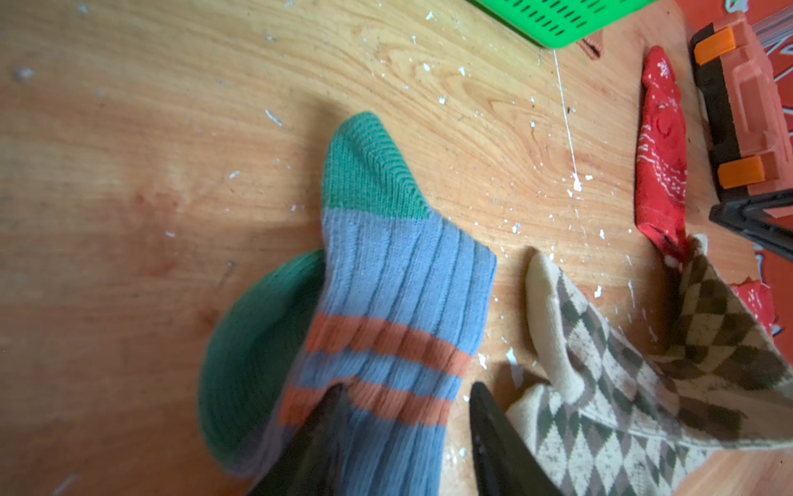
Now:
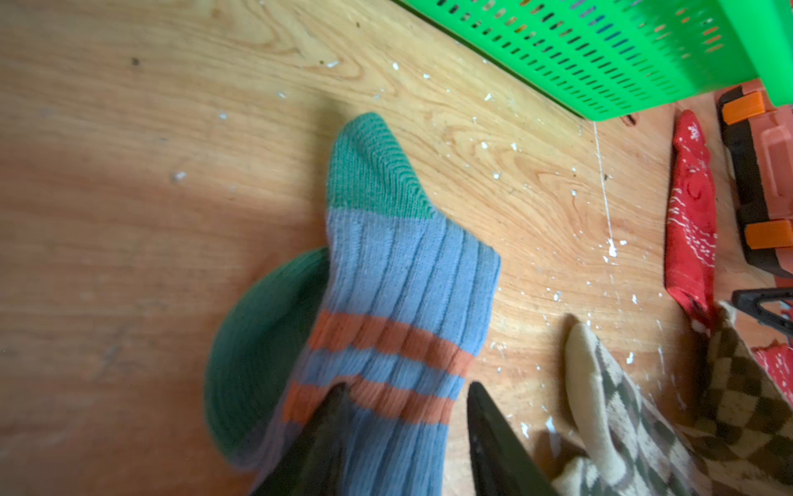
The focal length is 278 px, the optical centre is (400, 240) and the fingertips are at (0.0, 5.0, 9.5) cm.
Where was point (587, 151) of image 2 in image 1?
[547, 82]
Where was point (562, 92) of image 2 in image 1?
[517, 15]
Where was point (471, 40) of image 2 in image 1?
out of view
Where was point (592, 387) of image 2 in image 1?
[548, 310]
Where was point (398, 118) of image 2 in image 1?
[319, 30]
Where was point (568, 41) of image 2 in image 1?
out of view
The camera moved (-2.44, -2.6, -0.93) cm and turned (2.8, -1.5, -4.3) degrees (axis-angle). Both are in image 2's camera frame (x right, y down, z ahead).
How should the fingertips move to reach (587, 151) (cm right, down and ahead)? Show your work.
In image 1: (547, 82)
Lens distortion: small, but non-square pixels can throw off triangulation
Depth by eye ~ 21.7 cm
Right of the camera ~ 14.5 cm
Down from the camera ~ -6.5 cm
Offset = (right, down, depth) - fingertips = (14.5, -6.5, 21.7) - (0.0, 5.0, 9.5) = (14.5, -11.5, 12.2) cm
Would the fingertips close on that exact spot? no
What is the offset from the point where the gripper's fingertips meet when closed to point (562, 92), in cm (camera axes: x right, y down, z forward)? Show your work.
In image 1: (517, 15)
Lens distortion: small
Corrected for the turn = (517, 15) rotated by (-2.8, 1.5, 4.3) degrees = (537, 43)
Parallax in y = 43 - 92 = -49 px
Pixels from centre = 43 - 240 = -197 px
Depth = (focal length * move down - pixels from centre * move ahead) / parallax = (278 * (-2.6) - (-197) * (-0.93)) / (-49) = (-722.8 - 183.21) / (-49) = -906.01 / (-49) = 18.5 cm
Right of the camera ~ 10.7 cm
Down from the camera ~ -9.2 cm
Offset = (right, down, depth) - fingertips = (10.7, -9.2, 18.5) - (0.0, 5.0, 9.5) = (10.7, -14.2, 9.0) cm
Would the fingertips close on that exact spot? no
